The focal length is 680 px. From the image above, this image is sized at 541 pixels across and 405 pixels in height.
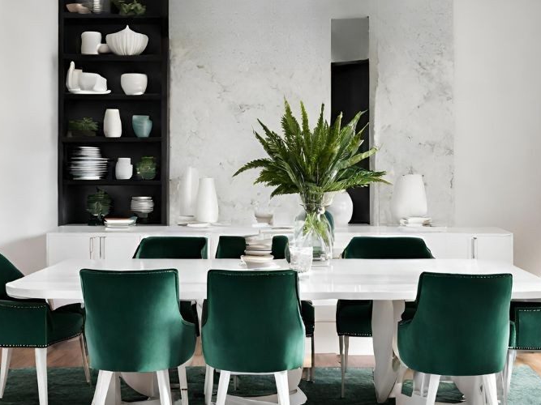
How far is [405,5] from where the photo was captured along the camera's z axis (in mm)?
5560

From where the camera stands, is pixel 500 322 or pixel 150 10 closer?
pixel 500 322

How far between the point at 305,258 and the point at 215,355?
0.73m

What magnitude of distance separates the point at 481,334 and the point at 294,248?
99 centimetres

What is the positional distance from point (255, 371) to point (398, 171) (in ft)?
10.5

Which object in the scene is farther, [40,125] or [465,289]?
[40,125]

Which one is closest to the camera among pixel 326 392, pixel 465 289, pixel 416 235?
pixel 465 289

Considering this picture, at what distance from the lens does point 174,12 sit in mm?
5639

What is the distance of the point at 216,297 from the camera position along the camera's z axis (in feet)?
8.92

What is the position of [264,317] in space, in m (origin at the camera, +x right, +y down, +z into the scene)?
(-0.03, 0.46, 2.70)

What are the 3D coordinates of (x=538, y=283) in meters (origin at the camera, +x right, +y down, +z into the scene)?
(1.20, 0.36, 3.04)

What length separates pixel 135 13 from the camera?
555cm

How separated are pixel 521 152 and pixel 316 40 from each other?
1905mm

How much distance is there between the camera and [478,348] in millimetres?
2695

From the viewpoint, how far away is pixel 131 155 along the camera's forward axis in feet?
19.1

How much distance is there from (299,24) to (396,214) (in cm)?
175

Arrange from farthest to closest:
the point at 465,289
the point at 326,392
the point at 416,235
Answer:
the point at 416,235, the point at 326,392, the point at 465,289

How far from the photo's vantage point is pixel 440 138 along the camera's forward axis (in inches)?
219

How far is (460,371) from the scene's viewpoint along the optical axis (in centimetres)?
269

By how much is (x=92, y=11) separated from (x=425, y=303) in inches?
160

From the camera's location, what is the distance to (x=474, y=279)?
2645 millimetres

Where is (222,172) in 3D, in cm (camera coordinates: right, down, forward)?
(-40, -25, 565)

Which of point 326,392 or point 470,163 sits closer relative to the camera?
point 326,392
